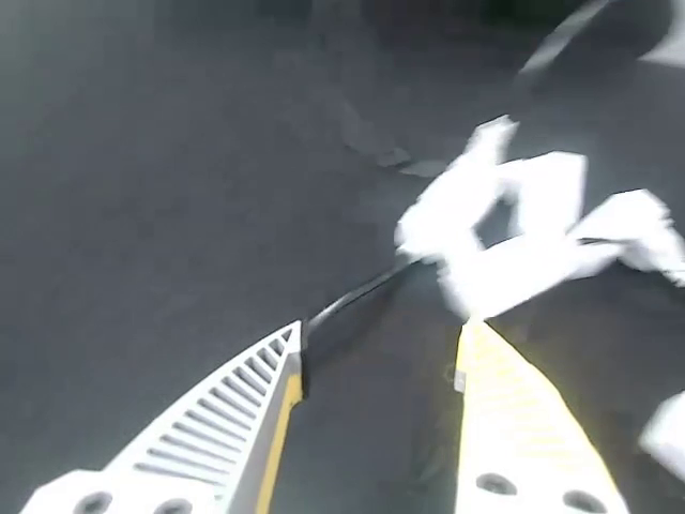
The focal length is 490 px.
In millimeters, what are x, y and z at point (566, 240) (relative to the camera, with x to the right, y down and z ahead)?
(122, -5, 253)

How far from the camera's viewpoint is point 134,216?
276 millimetres

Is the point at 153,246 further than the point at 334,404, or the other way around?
the point at 153,246

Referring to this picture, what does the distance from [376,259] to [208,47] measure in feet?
0.74

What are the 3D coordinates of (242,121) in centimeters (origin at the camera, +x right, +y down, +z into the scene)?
(-5.9, -8.6, 32.6)

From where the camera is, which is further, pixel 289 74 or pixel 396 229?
pixel 289 74

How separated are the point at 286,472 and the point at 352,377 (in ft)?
0.16

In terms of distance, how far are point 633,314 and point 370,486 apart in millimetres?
163

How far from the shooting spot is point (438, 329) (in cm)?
24.3

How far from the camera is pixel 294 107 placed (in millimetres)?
337

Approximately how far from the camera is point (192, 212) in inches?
11.01

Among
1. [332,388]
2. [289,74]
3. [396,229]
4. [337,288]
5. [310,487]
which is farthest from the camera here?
[289,74]

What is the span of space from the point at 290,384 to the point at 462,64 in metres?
0.33

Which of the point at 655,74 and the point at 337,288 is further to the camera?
the point at 655,74

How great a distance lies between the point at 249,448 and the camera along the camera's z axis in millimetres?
86

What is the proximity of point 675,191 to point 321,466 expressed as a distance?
275mm

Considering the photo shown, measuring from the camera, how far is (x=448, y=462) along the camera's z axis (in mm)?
208

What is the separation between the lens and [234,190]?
29.1 centimetres

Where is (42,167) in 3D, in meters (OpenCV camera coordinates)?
(-0.174, -0.050, 0.295)

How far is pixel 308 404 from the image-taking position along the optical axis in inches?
8.61

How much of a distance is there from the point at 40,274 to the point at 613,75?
414 millimetres

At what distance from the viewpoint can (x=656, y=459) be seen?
21.2 centimetres

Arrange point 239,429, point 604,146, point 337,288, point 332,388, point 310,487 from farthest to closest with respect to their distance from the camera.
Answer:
point 604,146
point 337,288
point 332,388
point 310,487
point 239,429
